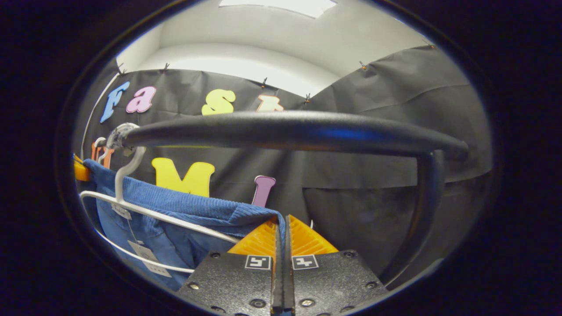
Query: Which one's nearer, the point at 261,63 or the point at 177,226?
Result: the point at 177,226
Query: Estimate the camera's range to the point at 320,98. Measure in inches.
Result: about 34.2 inches
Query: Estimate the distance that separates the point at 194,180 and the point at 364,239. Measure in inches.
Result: about 32.3 inches
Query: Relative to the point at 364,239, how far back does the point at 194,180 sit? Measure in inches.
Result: about 4.9 inches
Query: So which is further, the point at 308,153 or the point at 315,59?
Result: the point at 315,59
